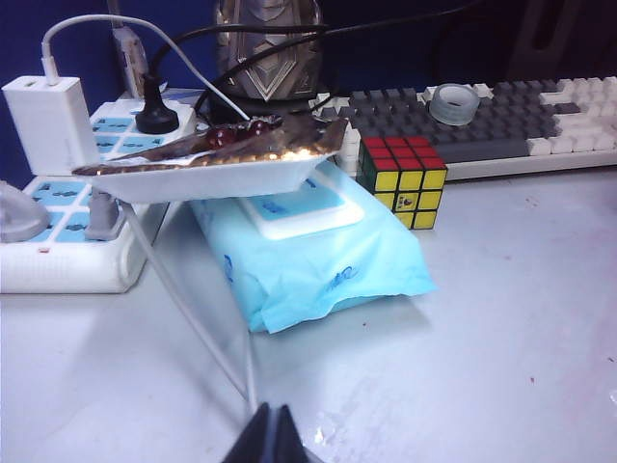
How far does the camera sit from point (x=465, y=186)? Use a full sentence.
The depth of point (x=465, y=186) is 40.7 centimeters.

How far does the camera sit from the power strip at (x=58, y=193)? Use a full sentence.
The depth of the power strip at (x=58, y=193) is 32.6 centimeters.

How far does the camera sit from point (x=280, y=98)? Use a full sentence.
The depth of point (x=280, y=98) is 48.3 centimeters.

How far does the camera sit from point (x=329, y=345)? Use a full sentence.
The depth of point (x=329, y=345) is 25.8 centimeters.

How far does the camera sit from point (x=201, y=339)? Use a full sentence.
The depth of point (x=201, y=339) is 24.8 centimeters.

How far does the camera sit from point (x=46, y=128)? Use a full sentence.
The depth of point (x=46, y=128) is 32.5 centimeters.

